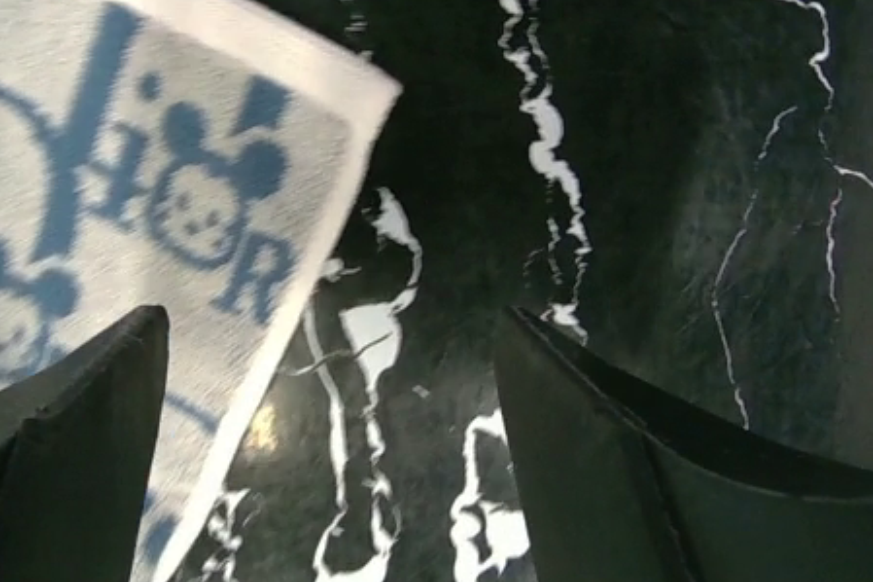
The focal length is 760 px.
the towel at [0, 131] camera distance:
19cm
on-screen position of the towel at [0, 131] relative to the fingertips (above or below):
Above
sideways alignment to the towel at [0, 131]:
Left by 8cm
